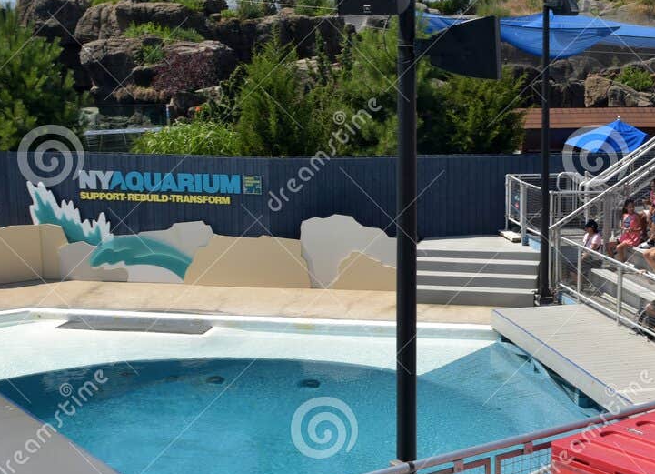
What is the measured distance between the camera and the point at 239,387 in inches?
631

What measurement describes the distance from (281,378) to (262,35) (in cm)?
2719

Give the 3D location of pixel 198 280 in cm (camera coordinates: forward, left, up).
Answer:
(2147, 238, -83)

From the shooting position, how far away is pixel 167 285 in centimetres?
2155

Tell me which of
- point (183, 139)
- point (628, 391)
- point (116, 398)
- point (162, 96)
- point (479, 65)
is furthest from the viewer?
point (162, 96)

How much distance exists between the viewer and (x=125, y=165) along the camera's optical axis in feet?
71.9

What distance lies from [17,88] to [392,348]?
11604 mm

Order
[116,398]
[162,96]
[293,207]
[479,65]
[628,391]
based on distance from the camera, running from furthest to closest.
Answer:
[162,96]
[293,207]
[116,398]
[628,391]
[479,65]

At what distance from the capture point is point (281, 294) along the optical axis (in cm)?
2051

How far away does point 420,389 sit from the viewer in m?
15.2

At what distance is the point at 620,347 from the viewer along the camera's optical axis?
553 inches

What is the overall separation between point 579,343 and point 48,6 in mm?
35540

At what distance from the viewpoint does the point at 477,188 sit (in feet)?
71.8

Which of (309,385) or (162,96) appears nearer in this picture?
(309,385)

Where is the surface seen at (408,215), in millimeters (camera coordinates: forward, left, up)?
(5899, -423, 114)

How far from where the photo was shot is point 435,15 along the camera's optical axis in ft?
107

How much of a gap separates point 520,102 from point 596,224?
9.49 metres

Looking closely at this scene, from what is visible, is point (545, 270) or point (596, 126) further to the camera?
point (596, 126)

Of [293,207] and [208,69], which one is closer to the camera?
[293,207]

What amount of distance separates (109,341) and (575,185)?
28.0 feet

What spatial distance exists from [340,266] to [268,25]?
2250cm

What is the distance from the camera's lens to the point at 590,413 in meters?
13.2

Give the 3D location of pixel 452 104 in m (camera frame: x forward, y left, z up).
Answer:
(25.24, -2.80, 2.95)
